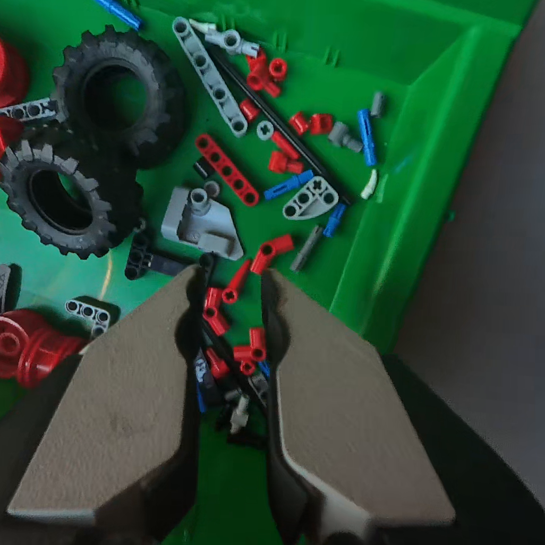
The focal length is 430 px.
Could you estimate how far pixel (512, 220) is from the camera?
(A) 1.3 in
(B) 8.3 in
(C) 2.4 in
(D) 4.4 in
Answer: B
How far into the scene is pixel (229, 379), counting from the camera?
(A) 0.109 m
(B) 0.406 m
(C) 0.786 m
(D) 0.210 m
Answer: D
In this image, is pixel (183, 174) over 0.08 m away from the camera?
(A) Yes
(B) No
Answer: A
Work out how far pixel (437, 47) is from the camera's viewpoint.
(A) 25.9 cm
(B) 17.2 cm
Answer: B
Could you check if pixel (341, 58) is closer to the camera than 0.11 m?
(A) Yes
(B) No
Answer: B
